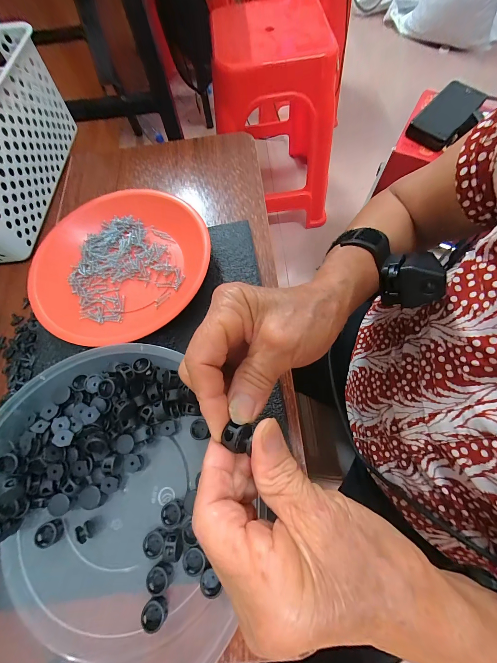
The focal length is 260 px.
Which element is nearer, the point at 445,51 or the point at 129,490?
the point at 129,490

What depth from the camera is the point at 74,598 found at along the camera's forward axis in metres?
0.199

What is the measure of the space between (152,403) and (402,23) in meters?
1.893

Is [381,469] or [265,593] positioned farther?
[381,469]

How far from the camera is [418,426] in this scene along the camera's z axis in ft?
0.803

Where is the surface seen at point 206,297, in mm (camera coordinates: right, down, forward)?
(-46, -37, 284)

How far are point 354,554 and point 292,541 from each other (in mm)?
25

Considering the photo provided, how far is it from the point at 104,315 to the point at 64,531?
19.5 cm

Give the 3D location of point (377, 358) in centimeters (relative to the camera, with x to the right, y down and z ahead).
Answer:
(15.0, 3.1, 29.9)

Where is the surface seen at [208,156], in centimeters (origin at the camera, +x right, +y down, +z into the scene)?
(-5.9, -25.6, 37.8)

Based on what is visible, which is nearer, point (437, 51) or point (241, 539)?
point (241, 539)

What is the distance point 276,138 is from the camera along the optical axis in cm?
102.9

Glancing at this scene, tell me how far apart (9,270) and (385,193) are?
0.455 m

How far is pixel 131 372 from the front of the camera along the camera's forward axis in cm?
22.3

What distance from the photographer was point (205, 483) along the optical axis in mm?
126

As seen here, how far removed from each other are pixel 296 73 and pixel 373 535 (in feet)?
2.564

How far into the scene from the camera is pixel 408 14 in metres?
1.155

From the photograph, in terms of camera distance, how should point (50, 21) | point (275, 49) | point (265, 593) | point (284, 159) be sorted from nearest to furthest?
point (265, 593), point (275, 49), point (50, 21), point (284, 159)

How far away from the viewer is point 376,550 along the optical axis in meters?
0.106

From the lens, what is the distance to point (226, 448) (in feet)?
0.469

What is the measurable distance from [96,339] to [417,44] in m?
1.737

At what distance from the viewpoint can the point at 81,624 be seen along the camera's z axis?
0.629 feet

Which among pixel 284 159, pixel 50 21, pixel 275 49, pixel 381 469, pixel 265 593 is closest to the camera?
pixel 265 593
